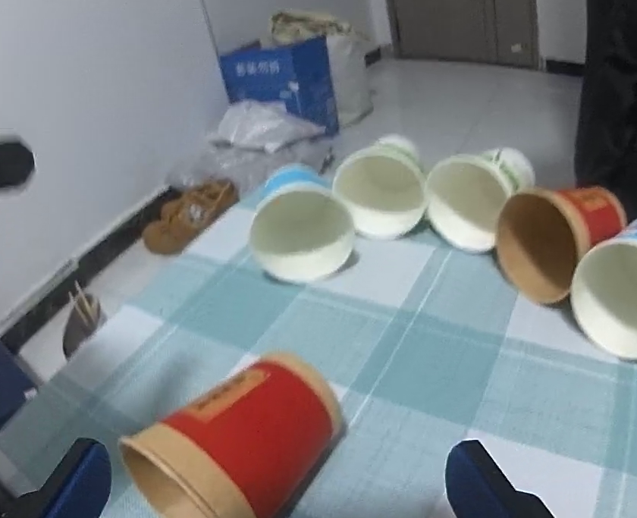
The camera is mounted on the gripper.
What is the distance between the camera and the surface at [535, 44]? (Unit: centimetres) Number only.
199.0
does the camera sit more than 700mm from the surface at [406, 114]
yes
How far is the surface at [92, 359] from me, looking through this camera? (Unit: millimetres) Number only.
275
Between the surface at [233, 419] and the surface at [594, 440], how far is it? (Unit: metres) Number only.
0.166
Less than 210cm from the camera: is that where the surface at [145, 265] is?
yes
